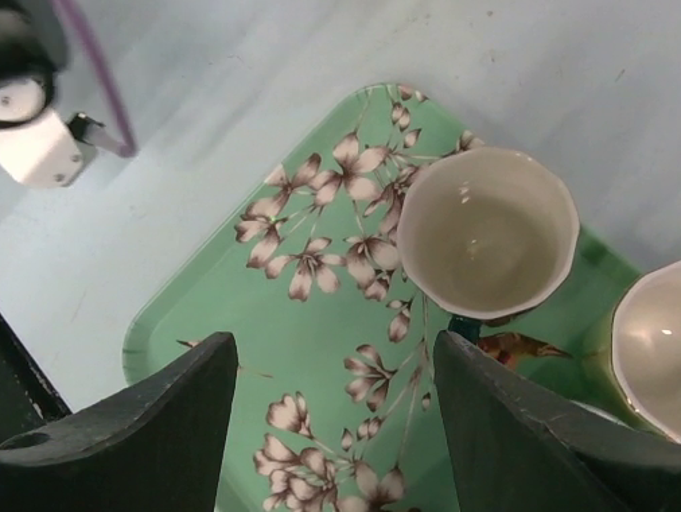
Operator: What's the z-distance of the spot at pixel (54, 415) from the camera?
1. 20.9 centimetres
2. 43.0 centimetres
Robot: 2.
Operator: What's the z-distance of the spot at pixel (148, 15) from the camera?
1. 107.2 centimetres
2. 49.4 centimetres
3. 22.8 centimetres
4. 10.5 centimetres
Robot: 2.
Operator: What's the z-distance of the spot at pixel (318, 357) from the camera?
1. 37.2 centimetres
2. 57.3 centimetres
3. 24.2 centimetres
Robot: 1.
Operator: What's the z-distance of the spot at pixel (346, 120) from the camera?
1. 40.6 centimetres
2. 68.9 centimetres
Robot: 1.
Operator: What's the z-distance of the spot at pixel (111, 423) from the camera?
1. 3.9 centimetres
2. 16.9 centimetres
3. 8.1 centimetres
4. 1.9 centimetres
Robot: 3.
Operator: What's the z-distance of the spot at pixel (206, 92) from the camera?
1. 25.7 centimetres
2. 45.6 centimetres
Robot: 2.
